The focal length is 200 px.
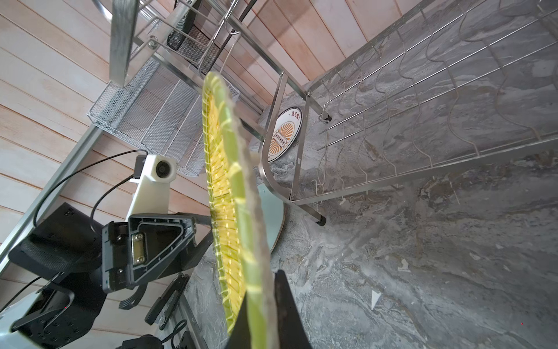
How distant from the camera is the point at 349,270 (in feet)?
0.863

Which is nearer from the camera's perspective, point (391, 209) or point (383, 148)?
point (391, 209)

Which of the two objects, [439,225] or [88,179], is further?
[88,179]

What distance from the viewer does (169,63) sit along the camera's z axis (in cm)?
22.7

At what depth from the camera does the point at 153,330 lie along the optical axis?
635 millimetres

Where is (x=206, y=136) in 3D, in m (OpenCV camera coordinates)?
(-0.053, -0.029, 0.176)

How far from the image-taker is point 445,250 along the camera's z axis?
0.655ft

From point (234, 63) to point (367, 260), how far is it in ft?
2.399

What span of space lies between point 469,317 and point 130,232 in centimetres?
32.3

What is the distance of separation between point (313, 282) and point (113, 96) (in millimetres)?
643

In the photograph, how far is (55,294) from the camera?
247 mm

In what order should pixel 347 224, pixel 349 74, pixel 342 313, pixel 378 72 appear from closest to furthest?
pixel 342 313, pixel 347 224, pixel 378 72, pixel 349 74

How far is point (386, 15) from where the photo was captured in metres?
0.423

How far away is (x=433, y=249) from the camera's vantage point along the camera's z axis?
0.207 meters

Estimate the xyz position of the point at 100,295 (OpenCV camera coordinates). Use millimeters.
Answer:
(-221, 156, 261)

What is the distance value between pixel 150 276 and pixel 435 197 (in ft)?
1.054

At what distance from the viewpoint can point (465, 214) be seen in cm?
20.1

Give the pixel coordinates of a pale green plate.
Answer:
(273,208)
